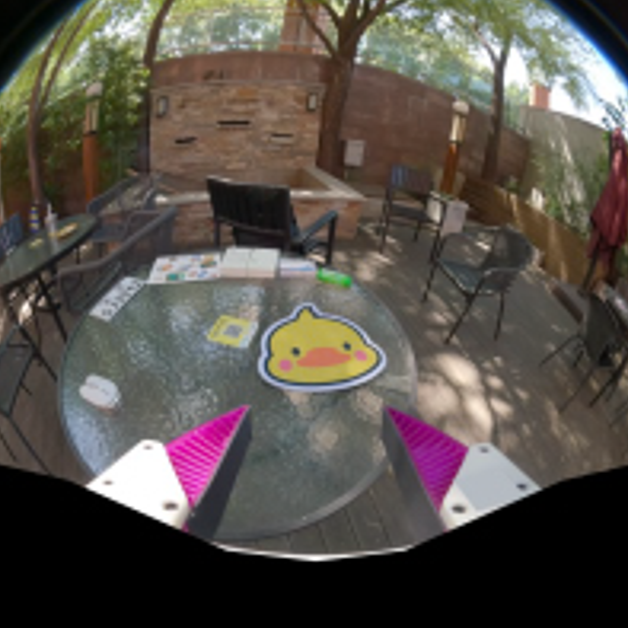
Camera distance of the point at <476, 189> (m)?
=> 4.465 m
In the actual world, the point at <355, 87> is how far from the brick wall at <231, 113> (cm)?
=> 204.3 cm
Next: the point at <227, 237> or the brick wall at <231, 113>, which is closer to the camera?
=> the point at <227, 237>
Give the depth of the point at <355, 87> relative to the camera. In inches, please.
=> 132.1 in
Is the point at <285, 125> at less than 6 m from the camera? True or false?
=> true
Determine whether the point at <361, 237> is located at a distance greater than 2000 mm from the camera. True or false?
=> true
